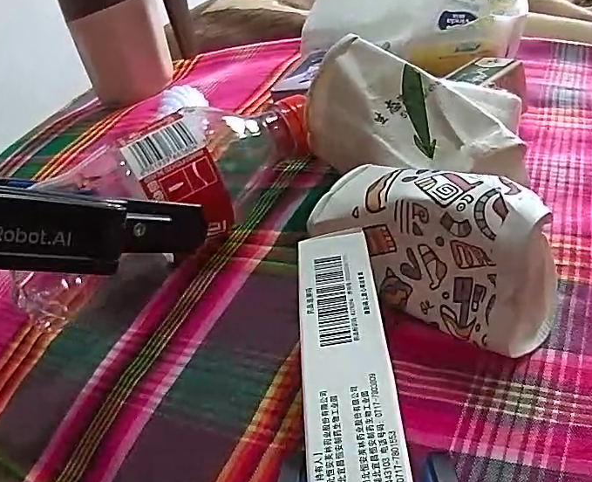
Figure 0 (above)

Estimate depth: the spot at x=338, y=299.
Approximately 143 millimetres
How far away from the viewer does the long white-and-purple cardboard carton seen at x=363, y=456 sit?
Approximately 101 millimetres
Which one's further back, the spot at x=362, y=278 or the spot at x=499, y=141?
The spot at x=499, y=141
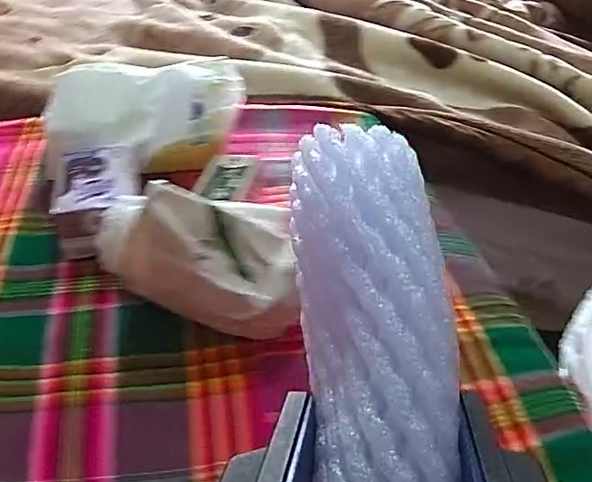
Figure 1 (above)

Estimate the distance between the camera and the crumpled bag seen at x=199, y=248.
Approximately 253 millimetres
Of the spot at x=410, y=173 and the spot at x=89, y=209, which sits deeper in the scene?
The spot at x=89, y=209
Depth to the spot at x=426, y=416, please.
Approximately 95 millimetres
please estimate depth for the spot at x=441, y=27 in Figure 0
Approximately 305 millimetres
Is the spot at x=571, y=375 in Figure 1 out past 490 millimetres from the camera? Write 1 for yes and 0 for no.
0
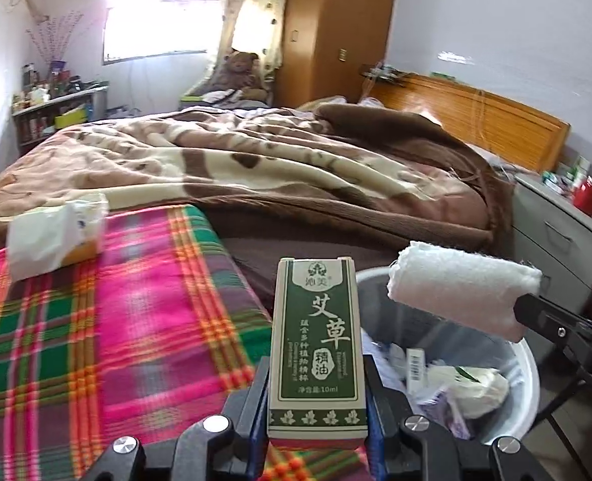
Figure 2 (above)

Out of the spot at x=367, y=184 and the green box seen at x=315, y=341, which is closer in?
The green box seen at x=315, y=341
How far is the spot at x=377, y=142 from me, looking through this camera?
Approximately 1132 millimetres
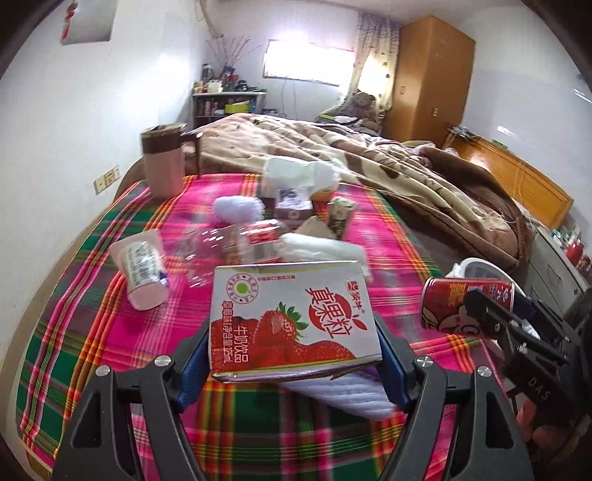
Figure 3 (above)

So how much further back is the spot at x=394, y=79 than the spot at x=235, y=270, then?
Approximately 1697 millimetres
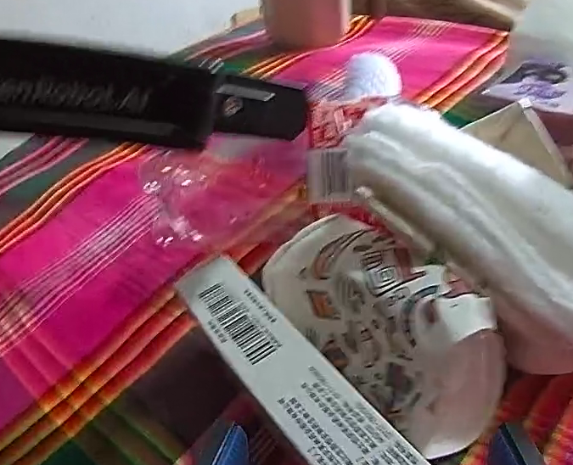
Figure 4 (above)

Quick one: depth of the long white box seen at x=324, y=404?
Approximately 122 millimetres
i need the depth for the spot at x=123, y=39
Approximately 1235 millimetres
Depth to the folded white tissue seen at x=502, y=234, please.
Approximately 134 millimetres
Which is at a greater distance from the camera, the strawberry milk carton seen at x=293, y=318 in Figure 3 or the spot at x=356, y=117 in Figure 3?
The spot at x=356, y=117 in Figure 3
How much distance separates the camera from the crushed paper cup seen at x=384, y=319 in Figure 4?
Approximately 135 millimetres
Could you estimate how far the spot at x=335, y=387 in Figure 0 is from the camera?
Approximately 118 millimetres
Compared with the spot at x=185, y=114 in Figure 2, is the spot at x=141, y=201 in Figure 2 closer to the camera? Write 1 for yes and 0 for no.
1
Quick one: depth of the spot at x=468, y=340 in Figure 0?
Approximately 161 millimetres
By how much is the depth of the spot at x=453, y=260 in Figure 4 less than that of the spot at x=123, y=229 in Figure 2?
245 millimetres
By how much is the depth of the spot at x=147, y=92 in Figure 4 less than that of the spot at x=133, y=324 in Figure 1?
180 millimetres
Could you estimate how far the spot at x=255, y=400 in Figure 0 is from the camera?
Approximately 168 millimetres
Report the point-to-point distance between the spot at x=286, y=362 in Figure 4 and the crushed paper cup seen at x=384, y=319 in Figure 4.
Approximately 28 millimetres
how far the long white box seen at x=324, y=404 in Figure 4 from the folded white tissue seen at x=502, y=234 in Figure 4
Approximately 66 millimetres
